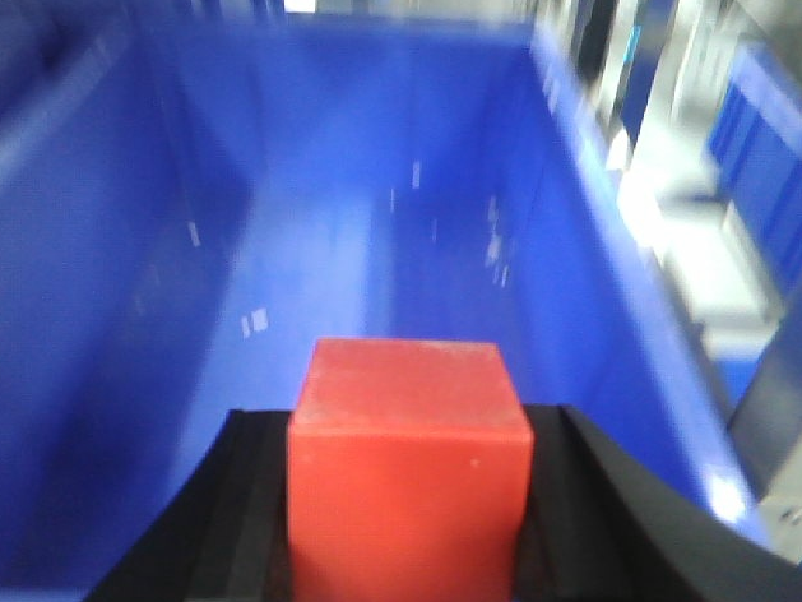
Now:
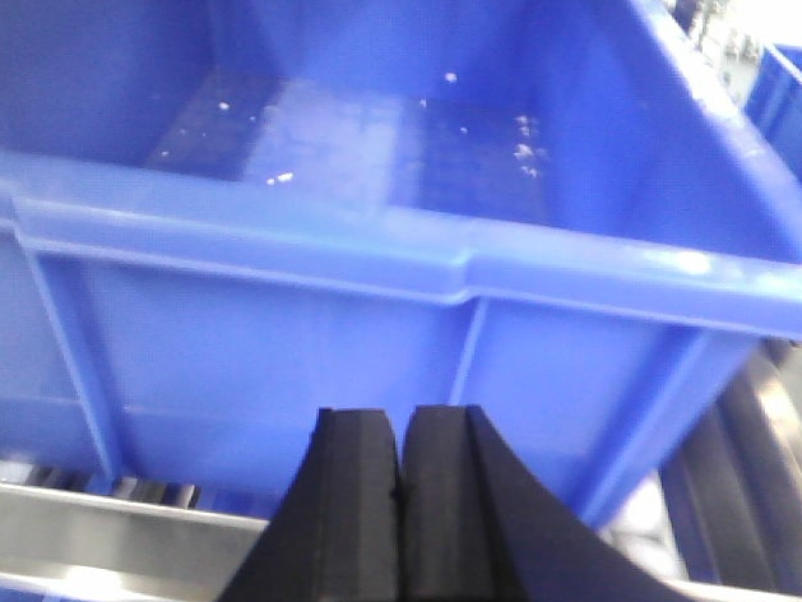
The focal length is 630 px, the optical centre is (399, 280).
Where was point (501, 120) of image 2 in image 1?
[470, 214]
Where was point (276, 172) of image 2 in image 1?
[249, 309]
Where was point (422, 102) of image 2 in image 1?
[391, 193]
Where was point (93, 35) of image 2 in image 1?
[53, 237]
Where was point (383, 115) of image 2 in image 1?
[353, 220]
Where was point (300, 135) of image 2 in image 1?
[272, 259]
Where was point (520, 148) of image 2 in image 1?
[491, 243]
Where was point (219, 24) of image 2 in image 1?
[181, 145]
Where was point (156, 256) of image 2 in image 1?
out of view
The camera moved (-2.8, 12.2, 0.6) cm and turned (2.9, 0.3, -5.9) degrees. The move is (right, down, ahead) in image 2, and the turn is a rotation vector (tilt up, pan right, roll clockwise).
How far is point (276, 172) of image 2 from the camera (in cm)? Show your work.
Same point in image 1: (249, 309)
Lens distortion: small
With the camera's turn undone = (249, 309) rotated by (-2.9, -0.3, 5.9) degrees = (241, 325)
Parallax in y = 325 - 172 = 153 px
Pixels from centre = 325 - 280 = 45 px
Depth = (focal length × move down - pixels from centre × move ahead) / parallax = (630 × 12.2 - 45 × 0.6) / 153 = (7686 - 27) / 153 = 7659 / 153 = 50.1 cm
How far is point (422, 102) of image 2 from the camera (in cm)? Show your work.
Same point in image 1: (391, 193)
Lens distortion: small
With the camera's turn undone = (391, 193) rotated by (-2.9, -0.3, 5.9) degrees = (395, 225)
Parallax in y = 225 - 102 = 123 px
Pixels from centre = 225 - 280 = -55 px
Depth = (focal length × move down - pixels from centre × move ahead) / parallax = (630 × 12.2 - (-55) × 0.6) / 123 = (7686 - (-33)) / 123 = 7719 / 123 = 62.8 cm
